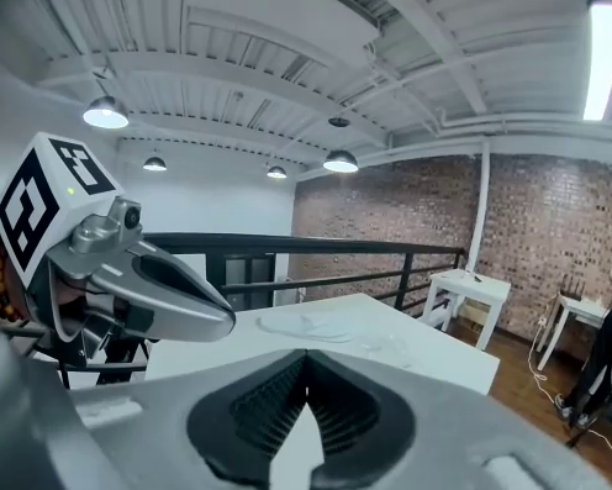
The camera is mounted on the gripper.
For this image, determine the depth of the bag at [309, 327].
A: 0.5 m
B: 1.0 m
C: 1.8 m
A: 0.5 m
Estimate the depth separation of the spot at pixel [397, 203] relative to the spot at pixel [210, 263].
A: 1.6 m
B: 2.5 m
B: 2.5 m
Ranking the spot at pixel [232, 273] and the spot at pixel [346, 125] by distance from the camera, which comes out farther?
A: the spot at pixel [232, 273]
B: the spot at pixel [346, 125]
A: the spot at pixel [232, 273]
camera to the spot at pixel [407, 126] distance pls
A: 2.8 m
B: 6.0 m
A: 2.8 m
